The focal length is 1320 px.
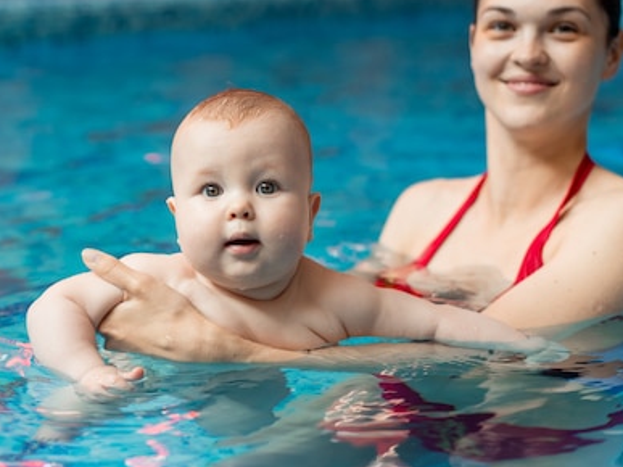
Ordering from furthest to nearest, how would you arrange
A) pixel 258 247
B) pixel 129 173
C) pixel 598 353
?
pixel 129 173
pixel 598 353
pixel 258 247

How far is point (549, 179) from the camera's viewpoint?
10.5ft

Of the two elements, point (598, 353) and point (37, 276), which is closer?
point (598, 353)

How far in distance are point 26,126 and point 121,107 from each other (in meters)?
0.77

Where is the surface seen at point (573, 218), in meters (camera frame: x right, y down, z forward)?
(0.61, -0.04, 3.12)

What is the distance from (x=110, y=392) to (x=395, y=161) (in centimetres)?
366

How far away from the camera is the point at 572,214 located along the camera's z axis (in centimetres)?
313

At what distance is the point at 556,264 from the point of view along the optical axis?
2.98 metres

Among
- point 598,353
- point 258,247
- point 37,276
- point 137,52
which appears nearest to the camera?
point 258,247

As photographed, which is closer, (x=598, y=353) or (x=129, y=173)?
(x=598, y=353)

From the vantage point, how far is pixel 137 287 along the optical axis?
8.02 ft

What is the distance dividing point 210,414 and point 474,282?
41.0 inches

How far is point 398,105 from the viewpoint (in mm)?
7408

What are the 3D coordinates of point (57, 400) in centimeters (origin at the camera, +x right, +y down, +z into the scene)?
(-47, 31, 245)

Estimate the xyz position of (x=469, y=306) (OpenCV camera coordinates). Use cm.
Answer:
(37, 17, 316)

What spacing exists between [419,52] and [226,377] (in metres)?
7.75

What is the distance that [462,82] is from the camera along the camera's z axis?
27.4ft

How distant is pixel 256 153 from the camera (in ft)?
7.65

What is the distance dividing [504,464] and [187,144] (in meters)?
0.79

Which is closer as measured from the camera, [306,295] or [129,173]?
[306,295]

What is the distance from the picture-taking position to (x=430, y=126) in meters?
6.80

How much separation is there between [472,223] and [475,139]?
309 centimetres

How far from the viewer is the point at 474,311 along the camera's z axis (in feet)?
9.40
